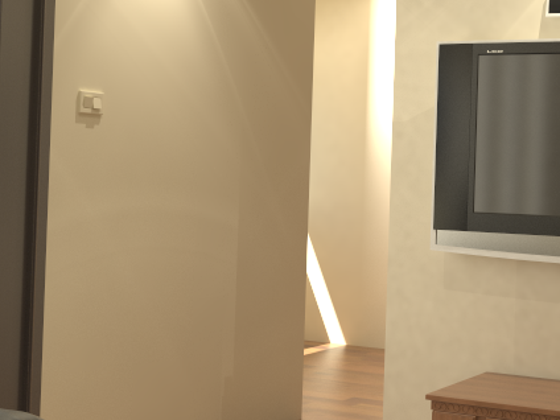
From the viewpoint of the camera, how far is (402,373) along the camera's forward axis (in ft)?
14.5

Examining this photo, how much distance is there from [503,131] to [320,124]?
14.1 ft

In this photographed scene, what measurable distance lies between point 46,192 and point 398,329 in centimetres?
138

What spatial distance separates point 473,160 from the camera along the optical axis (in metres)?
4.13

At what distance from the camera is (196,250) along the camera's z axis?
4.93 metres

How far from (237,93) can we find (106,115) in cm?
88

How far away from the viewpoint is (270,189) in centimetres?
540

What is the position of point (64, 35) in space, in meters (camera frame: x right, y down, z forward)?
(-0.76, -0.62, 4.19)

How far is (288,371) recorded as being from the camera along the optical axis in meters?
5.62

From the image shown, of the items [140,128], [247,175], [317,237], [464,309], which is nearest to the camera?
[464,309]

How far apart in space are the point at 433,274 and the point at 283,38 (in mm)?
1607

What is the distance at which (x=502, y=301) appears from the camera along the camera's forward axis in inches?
166

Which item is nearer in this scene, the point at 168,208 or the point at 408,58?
the point at 408,58

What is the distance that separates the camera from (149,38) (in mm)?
4600

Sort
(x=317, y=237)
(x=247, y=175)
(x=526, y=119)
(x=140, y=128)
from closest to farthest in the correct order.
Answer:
(x=526, y=119)
(x=140, y=128)
(x=247, y=175)
(x=317, y=237)

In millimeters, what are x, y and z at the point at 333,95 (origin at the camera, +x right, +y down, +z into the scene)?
(379, -809, 8257)

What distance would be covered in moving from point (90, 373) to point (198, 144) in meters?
1.07

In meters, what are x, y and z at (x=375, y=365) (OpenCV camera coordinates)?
(0.60, 0.97, 7.38)

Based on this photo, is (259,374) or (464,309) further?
(259,374)

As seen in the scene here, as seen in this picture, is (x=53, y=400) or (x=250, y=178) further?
(x=250, y=178)

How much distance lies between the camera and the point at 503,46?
406 centimetres

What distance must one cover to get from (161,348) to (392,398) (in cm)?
97

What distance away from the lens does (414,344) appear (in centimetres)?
439
